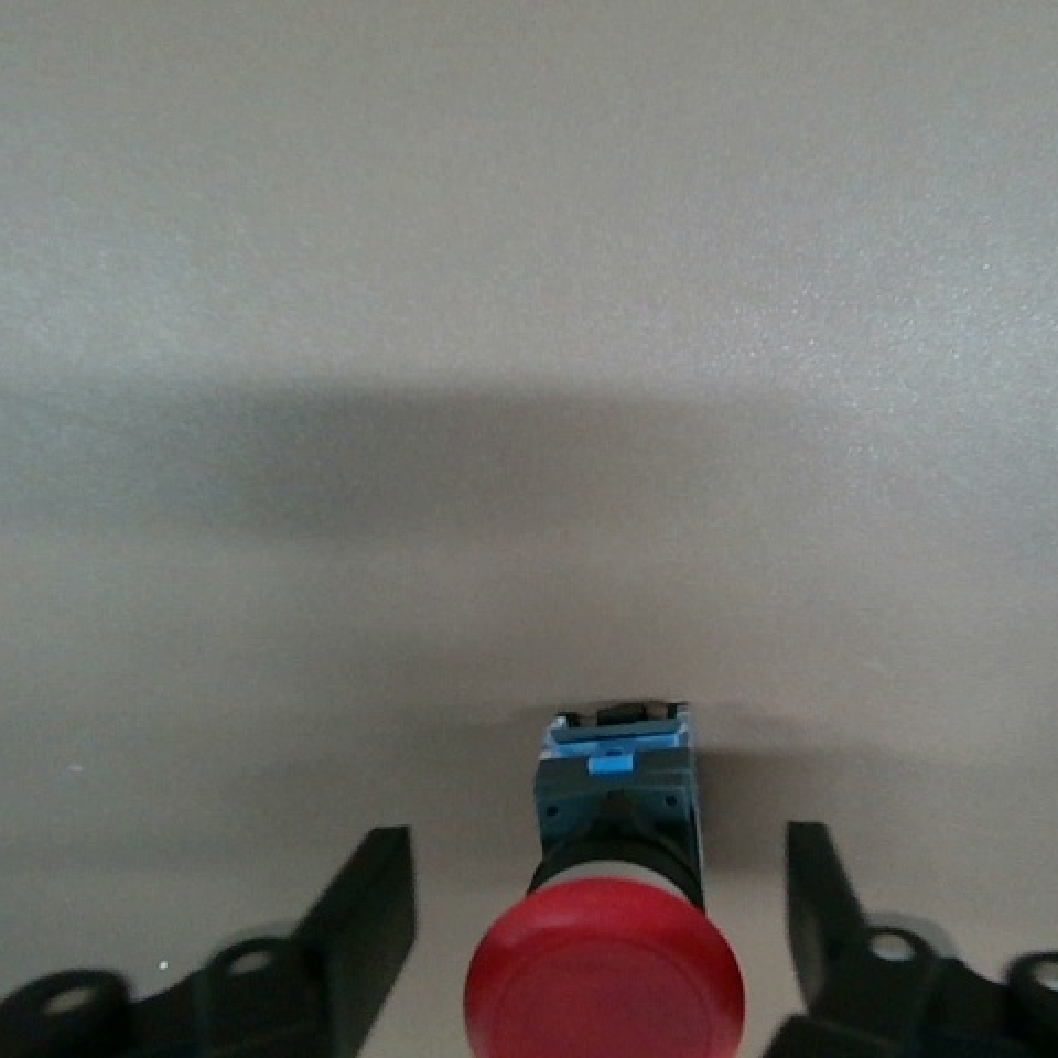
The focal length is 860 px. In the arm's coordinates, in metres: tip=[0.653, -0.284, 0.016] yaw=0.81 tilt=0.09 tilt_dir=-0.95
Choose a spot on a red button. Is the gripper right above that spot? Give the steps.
Red button: pixel (609, 990)
Spot straight below the gripper: (601, 861)
Error right in the image ≈ 0.005 m
Error up in the image ≈ 0.010 m (as if seen from straight overhead; perspective puts the point's pixel below the landing spot)
Image right, in the arm's axes = (cos(yaw), sin(yaw)) = (cos(0.81), sin(0.81)) = (0.689, 0.724)
Image up, in the arm's axes = (-sin(yaw), cos(yaw)) = (-0.724, 0.689)
Move = error right × image right + error up × image up = 0.005 × (0.689, 0.724) + 0.010 × (-0.724, 0.689) = (-0.004, 0.011) m
New position = tip + move = (0.653, -0.284) + (-0.004, 0.011) = (0.649, -0.273) m
Distance to move = √((-0.004)² + 0.011²) = 0.012 m
Lined up (within 0.02 m)? 0.012 < 0.02, so yes
